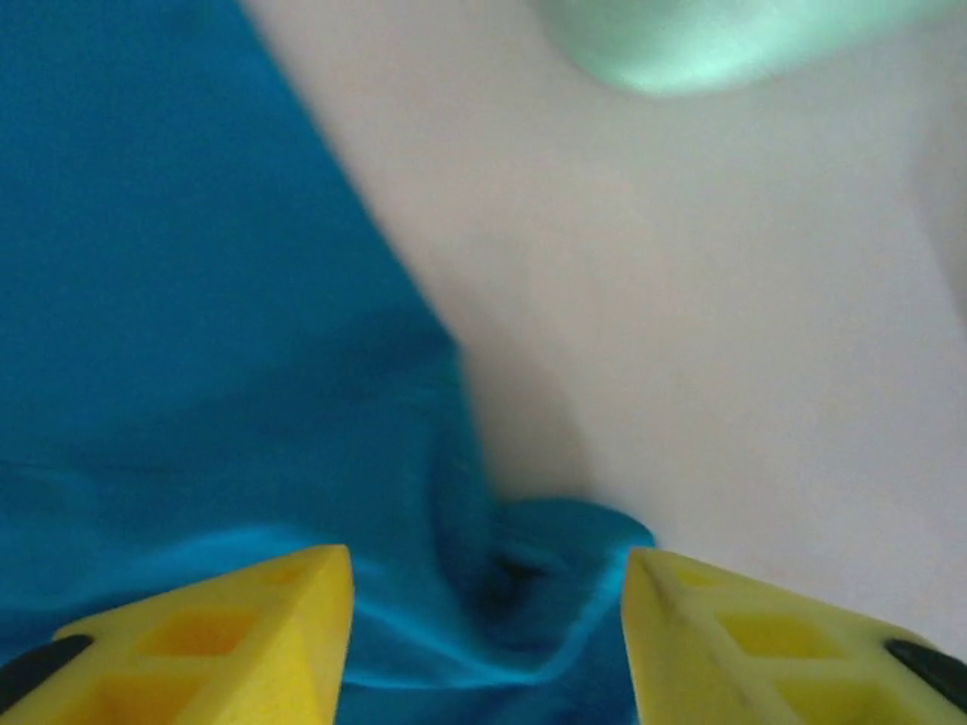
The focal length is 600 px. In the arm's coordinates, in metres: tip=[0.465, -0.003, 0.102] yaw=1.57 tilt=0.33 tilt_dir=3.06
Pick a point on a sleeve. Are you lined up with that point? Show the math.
Sleeve: at (529, 559)
Spot straight below the gripper: (479, 435)
Error right in the image: about 0.015 m
Error up in the image: about -0.036 m
Image right, in the arm's axes = (cos(yaw), sin(yaw)) = (cos(1.57), sin(1.57)) = (0.001, 1.000)
Image up, in the arm's axes = (-sin(yaw), cos(yaw)) = (-1.000, 0.001)
Move = error right * image right + error up * image up = 0.015 * (0.001, 1.000) + (-0.036) * (-1.000, 0.001) = (0.036, 0.015) m
Goal = tip + move = (0.465, -0.003) + (0.036, 0.015) = (0.501, 0.012) m
Length of the move = sqrt(0.036^2 + 0.015^2) = 0.039 m
Lined up (within 0.02 m)? 0.039 >= 0.02, so no
